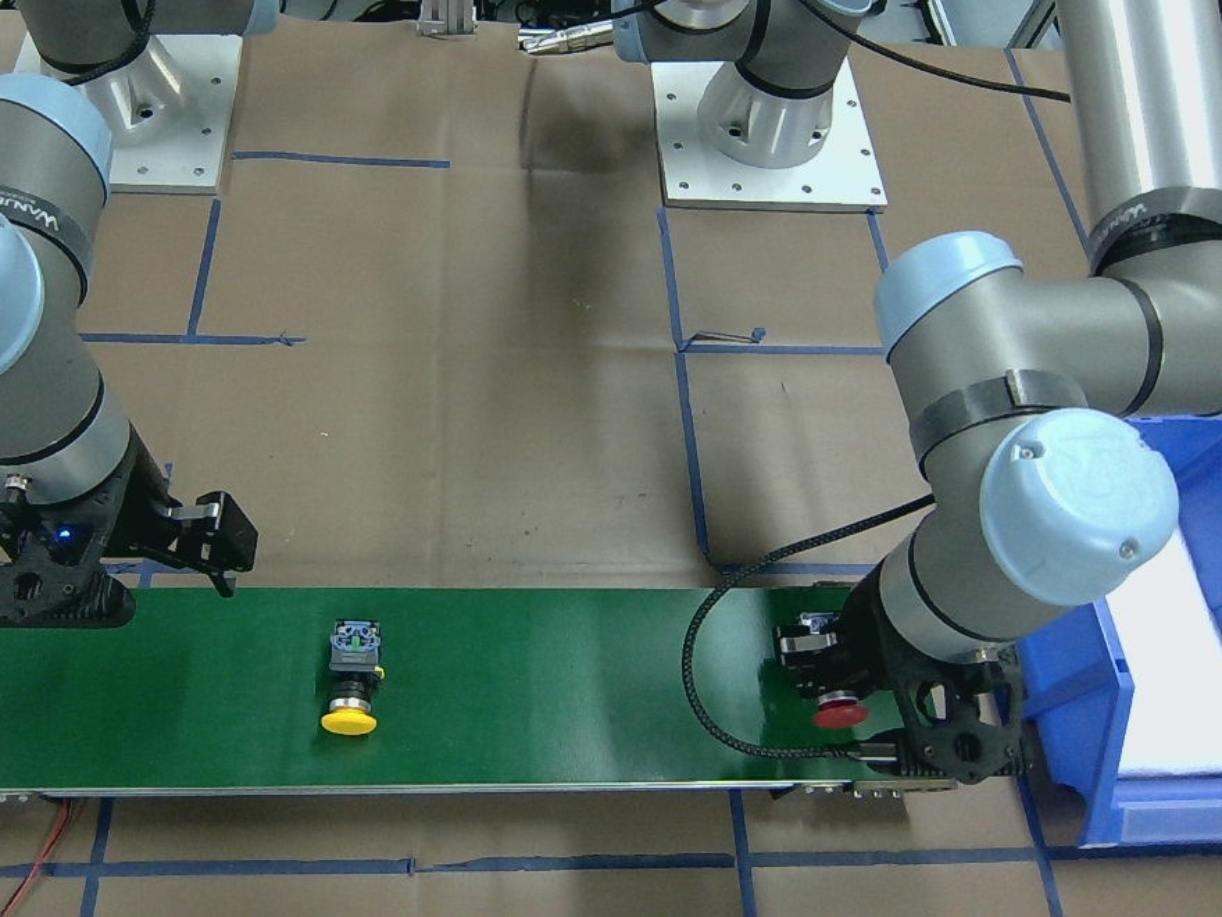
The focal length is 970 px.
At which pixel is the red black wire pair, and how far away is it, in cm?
(65, 807), 73.4 cm
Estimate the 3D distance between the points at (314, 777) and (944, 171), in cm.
95.7
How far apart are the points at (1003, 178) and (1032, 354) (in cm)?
78.2
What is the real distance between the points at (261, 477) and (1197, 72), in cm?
74.5
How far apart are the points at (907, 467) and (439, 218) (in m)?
0.545
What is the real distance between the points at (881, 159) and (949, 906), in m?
0.789
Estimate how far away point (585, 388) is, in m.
0.956
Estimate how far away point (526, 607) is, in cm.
76.8
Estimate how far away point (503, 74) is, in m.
1.152
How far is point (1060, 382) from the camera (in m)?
0.460
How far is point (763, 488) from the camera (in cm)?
90.9
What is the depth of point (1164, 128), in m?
0.502
